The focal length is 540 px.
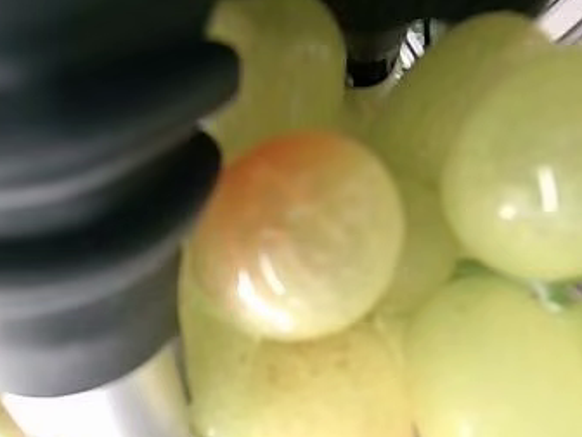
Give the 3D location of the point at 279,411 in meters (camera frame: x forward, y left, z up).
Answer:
(0.079, 0.002, -0.029)

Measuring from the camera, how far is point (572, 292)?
8.4cm

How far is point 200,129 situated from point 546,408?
0.06 m

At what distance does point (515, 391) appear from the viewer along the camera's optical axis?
2.95 inches

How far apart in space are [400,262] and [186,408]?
4.1cm

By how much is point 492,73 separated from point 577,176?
0.063 feet

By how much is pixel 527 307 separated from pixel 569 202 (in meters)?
0.02

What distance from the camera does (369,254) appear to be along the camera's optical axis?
7.0cm

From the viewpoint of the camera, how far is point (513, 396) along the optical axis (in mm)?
75

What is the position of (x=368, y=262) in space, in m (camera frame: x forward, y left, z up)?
(0.070, -0.010, -0.006)

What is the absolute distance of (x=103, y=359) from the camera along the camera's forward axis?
6.5 centimetres

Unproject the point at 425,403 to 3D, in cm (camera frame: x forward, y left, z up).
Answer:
(7.9, -2.0, -2.7)

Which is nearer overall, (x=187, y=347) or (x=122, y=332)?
(x=122, y=332)

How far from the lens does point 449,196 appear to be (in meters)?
0.08

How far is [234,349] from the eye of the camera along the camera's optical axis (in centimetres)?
8.5

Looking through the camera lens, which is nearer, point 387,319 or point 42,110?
point 42,110

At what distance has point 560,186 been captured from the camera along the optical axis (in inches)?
2.69

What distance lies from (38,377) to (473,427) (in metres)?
0.06

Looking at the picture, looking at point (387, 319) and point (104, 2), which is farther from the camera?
point (387, 319)

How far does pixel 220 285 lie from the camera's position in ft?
0.23

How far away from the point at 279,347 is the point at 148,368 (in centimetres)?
2.1
